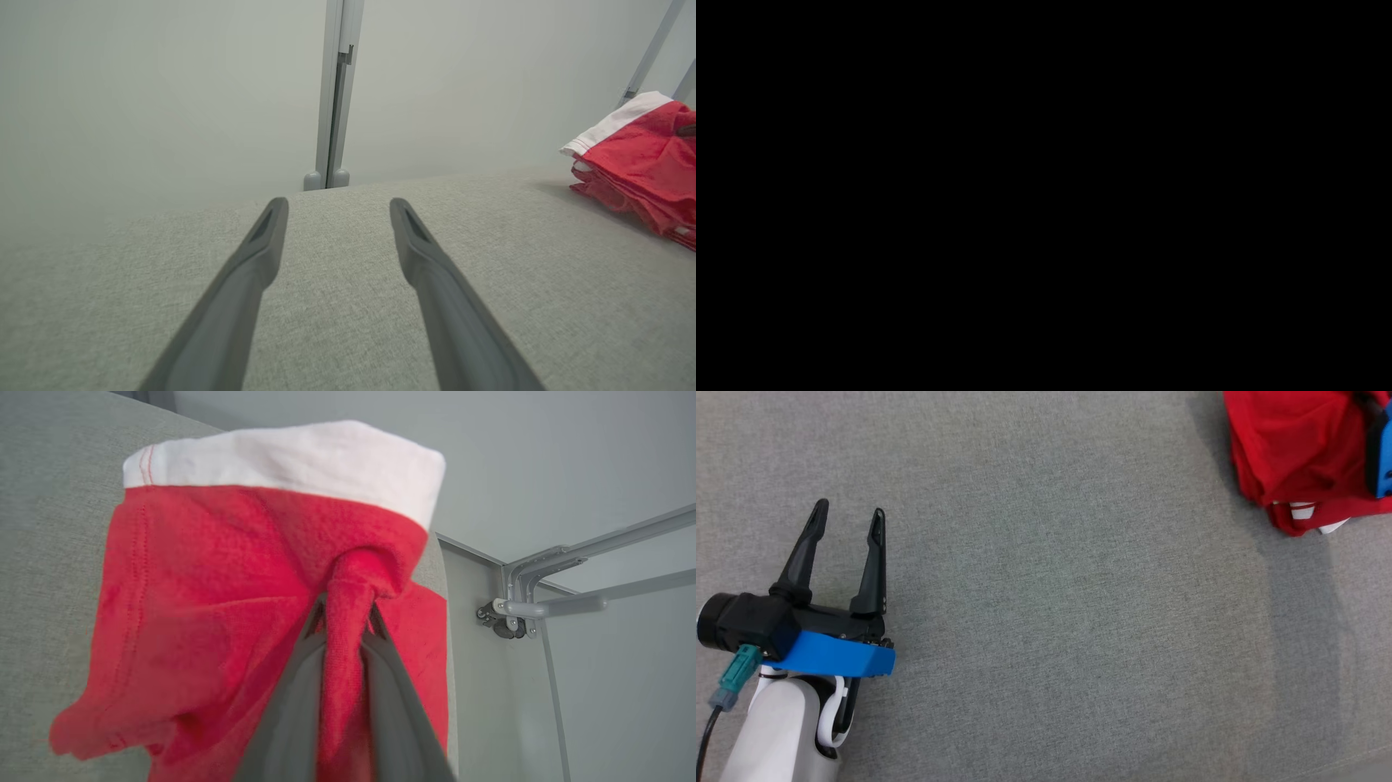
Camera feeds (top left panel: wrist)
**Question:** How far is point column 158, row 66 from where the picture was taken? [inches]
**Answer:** Around 16.0 in.

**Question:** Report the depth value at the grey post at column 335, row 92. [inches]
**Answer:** I'd say 22.3 in.

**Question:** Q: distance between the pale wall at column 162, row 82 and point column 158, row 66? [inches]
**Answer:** approx 0.9 in

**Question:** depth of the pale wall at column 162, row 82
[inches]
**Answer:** Approximately 16.4 in.

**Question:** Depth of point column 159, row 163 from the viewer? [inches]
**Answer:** It's about 18.6 in away.

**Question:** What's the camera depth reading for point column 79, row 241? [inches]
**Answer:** I'd say 8.1 in.

